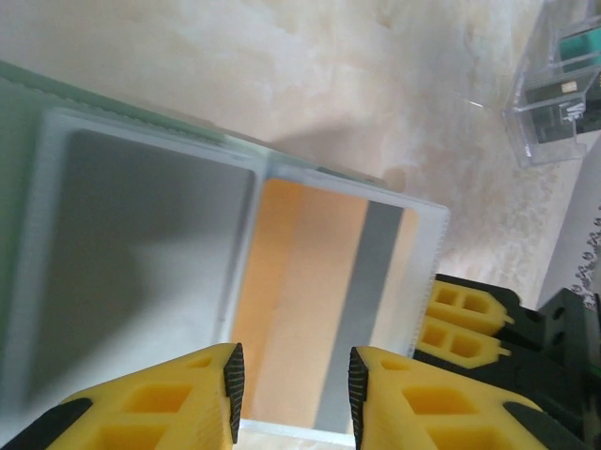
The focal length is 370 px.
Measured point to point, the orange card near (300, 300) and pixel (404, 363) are 5 centimetres apart.
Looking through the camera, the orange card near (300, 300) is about 13 centimetres away.
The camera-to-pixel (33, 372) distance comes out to 9 centimetres.
